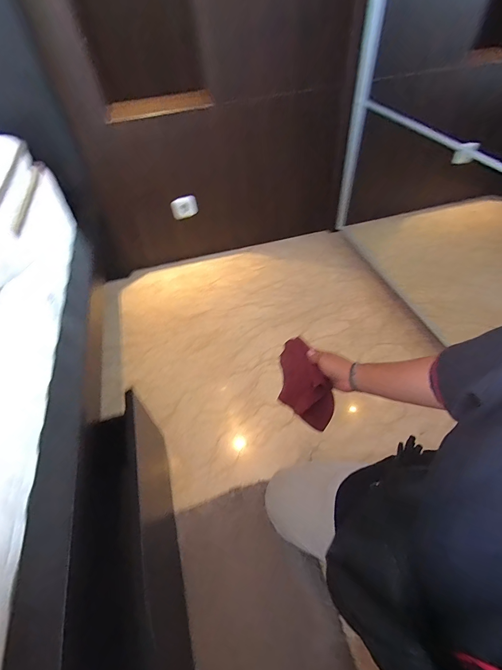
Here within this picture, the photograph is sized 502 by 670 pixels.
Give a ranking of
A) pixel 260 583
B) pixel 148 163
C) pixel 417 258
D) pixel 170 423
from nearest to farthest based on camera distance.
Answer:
pixel 260 583
pixel 170 423
pixel 148 163
pixel 417 258

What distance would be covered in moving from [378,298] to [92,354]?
1.019 metres

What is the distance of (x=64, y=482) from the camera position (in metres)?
0.616

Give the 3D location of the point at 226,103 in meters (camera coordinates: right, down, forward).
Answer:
(-0.093, -0.896, 1.227)

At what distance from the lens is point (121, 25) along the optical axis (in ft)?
3.972

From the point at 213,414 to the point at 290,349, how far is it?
0.404m

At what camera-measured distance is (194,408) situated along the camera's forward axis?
3.246 feet

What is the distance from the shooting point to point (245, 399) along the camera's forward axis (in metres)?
1.006

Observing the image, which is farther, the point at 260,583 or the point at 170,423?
the point at 170,423

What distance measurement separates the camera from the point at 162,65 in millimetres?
1282

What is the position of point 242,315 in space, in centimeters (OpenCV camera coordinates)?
(-3.4, -7.5, 123.9)

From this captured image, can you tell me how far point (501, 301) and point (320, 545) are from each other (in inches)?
46.60

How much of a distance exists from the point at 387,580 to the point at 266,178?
156.9 centimetres

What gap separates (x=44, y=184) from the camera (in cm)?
93.8

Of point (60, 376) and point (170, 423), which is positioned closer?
point (60, 376)

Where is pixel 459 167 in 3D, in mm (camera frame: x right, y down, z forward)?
(956, -765, 1453)

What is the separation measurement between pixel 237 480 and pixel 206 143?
132.4cm

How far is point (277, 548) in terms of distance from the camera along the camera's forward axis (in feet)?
2.502

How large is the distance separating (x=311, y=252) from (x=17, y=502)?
4.318ft

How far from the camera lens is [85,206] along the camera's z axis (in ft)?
4.073

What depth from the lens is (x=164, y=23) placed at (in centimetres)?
114.8

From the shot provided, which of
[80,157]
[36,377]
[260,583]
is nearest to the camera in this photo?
[36,377]

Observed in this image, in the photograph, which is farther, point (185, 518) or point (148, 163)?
point (148, 163)
